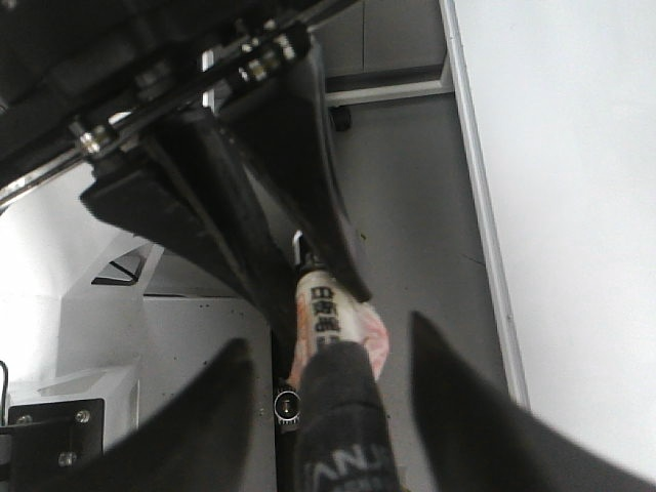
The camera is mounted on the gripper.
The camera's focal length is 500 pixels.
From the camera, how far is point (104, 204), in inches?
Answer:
About 4.6 in.
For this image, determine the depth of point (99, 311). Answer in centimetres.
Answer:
About 50.7 cm.
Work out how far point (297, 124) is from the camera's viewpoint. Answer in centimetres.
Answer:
About 11.5 cm.
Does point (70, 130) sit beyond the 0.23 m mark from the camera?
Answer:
No.
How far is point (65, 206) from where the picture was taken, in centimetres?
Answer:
About 47.0 cm.
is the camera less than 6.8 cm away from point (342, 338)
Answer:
No.
